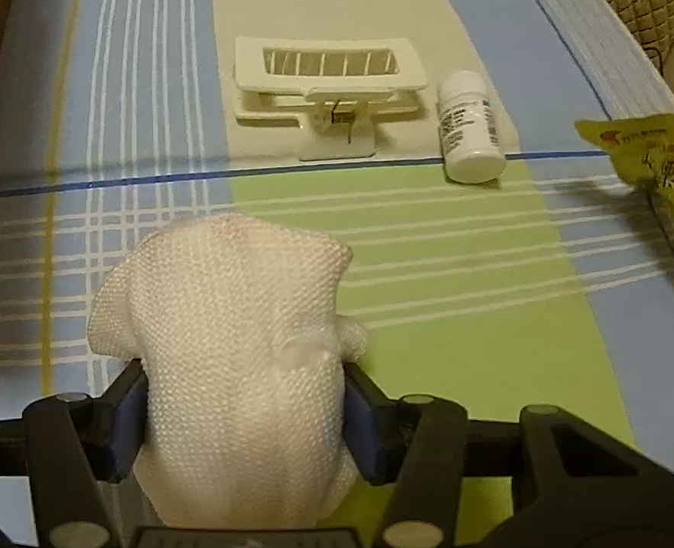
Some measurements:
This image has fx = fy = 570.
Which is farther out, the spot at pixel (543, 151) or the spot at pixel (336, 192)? spot at pixel (543, 151)
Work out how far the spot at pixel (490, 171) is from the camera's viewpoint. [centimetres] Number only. 24.8
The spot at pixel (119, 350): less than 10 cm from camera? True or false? false
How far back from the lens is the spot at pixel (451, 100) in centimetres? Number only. 25.0
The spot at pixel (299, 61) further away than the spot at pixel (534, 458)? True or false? true
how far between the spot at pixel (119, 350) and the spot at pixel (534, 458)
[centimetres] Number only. 10.1
